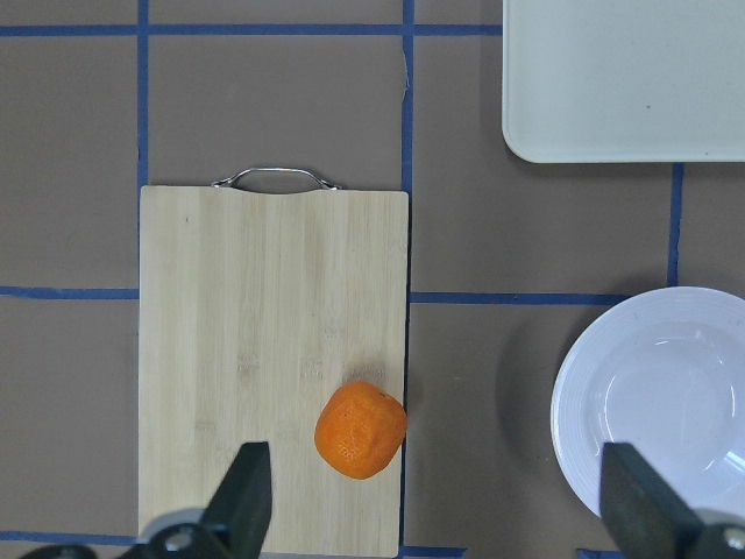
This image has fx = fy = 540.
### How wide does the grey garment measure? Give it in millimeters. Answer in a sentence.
The camera can't see the grey garment from here.

